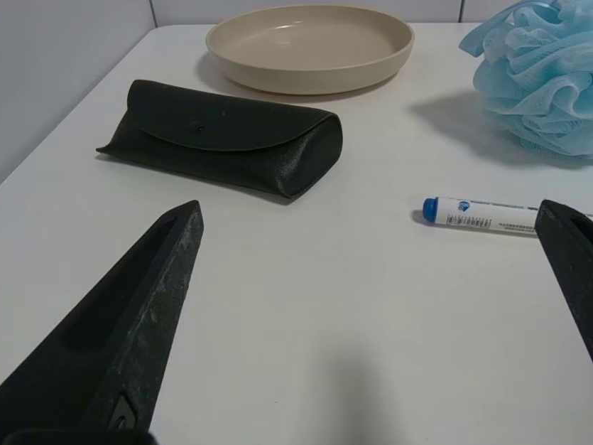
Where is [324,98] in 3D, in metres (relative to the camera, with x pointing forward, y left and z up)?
(0.412, -0.026, 0.112)

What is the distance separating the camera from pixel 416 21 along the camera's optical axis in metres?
0.584

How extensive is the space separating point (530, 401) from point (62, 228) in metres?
0.278

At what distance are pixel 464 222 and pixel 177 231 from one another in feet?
0.662

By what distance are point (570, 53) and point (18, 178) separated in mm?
379

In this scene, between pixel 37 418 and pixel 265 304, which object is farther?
pixel 265 304

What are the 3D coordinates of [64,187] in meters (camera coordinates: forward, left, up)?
(0.330, 0.161, 0.025)

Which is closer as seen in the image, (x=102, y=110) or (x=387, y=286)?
(x=387, y=286)

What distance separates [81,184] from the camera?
332 millimetres

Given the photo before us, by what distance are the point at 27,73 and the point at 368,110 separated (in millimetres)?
276

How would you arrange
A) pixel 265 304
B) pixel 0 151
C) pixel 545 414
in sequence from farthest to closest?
pixel 0 151
pixel 265 304
pixel 545 414

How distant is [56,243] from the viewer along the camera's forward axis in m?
0.286

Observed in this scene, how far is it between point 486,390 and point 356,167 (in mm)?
180

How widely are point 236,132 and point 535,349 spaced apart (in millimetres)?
217

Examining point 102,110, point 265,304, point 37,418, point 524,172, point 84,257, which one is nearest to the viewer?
point 37,418

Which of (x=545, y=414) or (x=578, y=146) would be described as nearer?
(x=545, y=414)

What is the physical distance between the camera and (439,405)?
0.625 feet

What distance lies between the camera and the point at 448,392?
195 millimetres

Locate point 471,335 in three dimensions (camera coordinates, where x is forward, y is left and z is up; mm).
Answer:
(214, -84, -54)

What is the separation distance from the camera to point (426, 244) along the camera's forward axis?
262 millimetres

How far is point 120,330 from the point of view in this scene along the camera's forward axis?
0.261ft

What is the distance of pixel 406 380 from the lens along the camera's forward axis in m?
0.200

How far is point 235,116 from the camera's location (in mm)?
318
